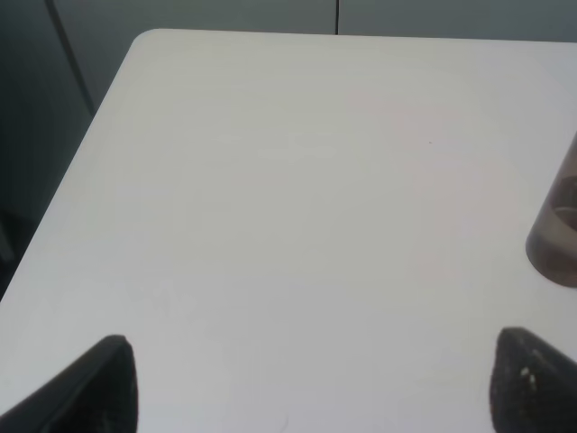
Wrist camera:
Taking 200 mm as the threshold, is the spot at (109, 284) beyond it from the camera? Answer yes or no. Yes
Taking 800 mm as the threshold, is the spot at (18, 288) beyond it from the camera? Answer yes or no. No
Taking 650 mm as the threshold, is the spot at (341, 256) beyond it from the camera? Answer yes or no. No
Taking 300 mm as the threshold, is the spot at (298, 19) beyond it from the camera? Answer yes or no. Yes
